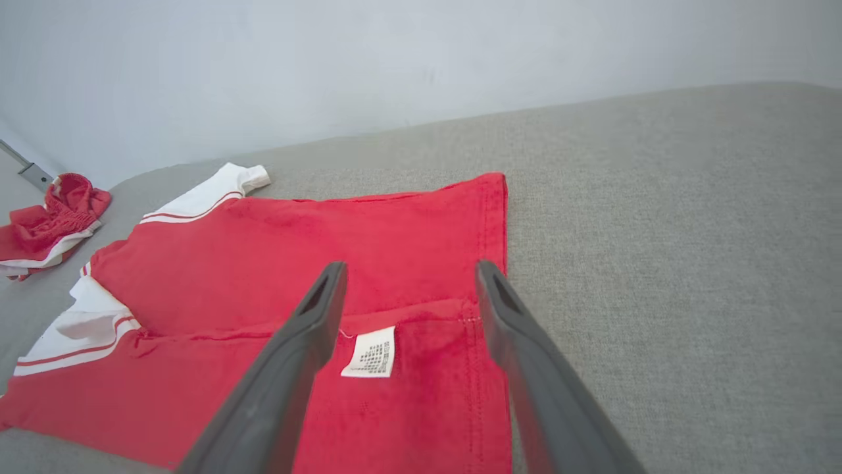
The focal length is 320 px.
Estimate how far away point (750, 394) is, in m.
0.13
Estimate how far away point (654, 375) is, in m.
0.15
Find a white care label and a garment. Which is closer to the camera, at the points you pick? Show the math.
White care label: at (372, 359), depth ≈ 17.1 cm
Garment: at (188, 291), depth ≈ 26.3 cm
Compare the depths: 17.1 < 26.3
Closer: white care label
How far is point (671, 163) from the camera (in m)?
0.24
